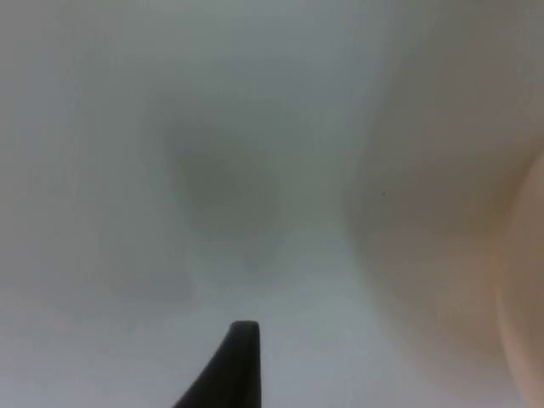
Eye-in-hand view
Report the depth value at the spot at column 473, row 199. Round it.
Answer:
0.16 metres
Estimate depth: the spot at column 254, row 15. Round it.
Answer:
0.14 metres
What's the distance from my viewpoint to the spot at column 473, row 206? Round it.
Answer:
0.17 metres
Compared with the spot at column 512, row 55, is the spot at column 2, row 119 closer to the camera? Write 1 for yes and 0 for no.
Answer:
1
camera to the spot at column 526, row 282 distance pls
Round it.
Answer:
0.18 metres
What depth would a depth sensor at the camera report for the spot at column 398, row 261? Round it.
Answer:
0.16 metres
